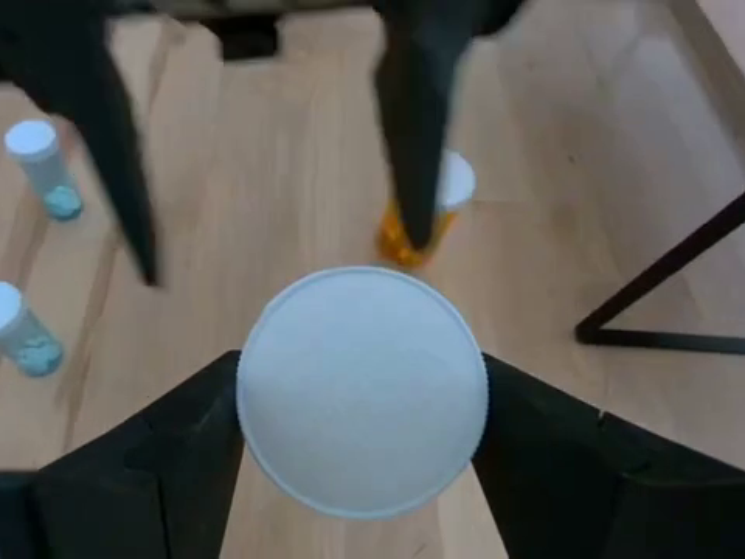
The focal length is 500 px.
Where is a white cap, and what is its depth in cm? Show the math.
Position in the image: (362, 387)
Opposite edges: (363, 267), (363, 517)
Apparent size = 517 - 267 = 250 px
True size ≈ 4.4 cm
Distance = focal length * true size / apparent size = 500 * 4.4 / 250 = 8.8 cm
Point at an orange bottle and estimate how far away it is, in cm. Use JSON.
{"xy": [458, 180], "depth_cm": 27.4}
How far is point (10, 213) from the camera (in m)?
0.319
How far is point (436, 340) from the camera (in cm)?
9.1
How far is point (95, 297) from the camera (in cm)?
29.4
